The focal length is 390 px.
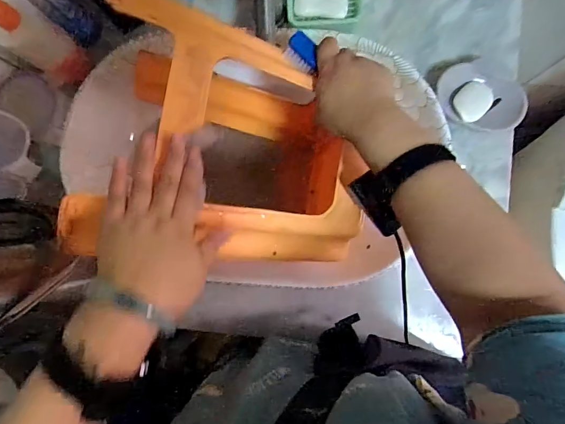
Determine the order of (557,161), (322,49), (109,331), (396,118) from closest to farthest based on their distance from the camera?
(109,331) → (396,118) → (322,49) → (557,161)

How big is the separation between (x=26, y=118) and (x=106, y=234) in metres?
0.43

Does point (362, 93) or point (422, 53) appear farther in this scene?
point (422, 53)

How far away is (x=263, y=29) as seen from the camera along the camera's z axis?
1.820ft

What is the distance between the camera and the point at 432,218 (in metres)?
0.33

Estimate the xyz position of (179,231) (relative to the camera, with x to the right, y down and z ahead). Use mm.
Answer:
(-92, 17, 350)

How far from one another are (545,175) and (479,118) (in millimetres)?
566

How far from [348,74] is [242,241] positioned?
217 millimetres

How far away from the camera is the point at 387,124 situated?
0.38 meters

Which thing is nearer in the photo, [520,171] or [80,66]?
[80,66]

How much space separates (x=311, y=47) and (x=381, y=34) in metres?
0.25

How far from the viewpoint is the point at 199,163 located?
1.263 feet

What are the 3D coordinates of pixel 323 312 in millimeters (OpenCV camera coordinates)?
(63, 156, 612)

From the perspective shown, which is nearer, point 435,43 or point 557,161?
point 435,43

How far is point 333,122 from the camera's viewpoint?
16.21 inches

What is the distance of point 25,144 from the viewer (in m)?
0.47

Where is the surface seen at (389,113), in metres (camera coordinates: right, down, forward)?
(0.105, -0.097, 0.388)

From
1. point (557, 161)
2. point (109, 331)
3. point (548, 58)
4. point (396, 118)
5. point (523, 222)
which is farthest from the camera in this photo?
point (523, 222)

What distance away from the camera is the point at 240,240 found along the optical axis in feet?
1.49

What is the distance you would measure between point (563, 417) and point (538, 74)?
94.0 cm

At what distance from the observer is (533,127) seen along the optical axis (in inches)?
43.55

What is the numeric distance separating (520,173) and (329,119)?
960 millimetres

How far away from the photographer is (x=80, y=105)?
616mm
